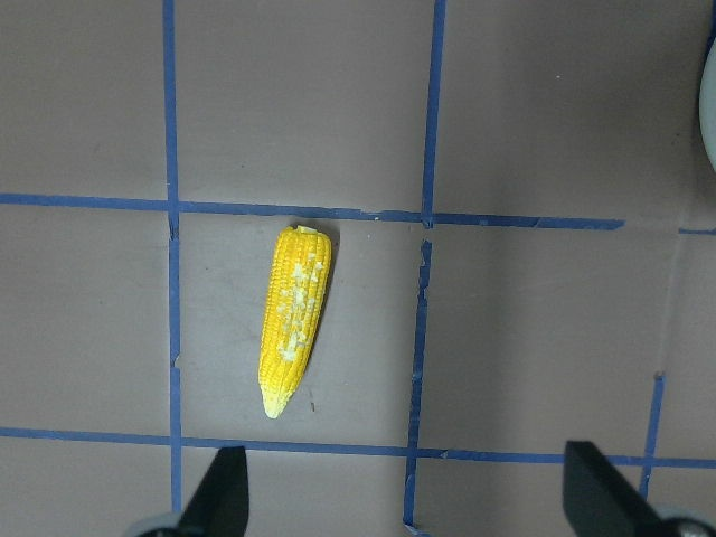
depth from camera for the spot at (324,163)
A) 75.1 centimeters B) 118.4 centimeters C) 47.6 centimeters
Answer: C)
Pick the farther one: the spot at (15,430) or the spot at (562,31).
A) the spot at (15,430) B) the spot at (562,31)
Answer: A)
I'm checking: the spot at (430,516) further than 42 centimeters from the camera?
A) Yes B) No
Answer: A)
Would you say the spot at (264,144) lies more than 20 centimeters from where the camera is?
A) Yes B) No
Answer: A)
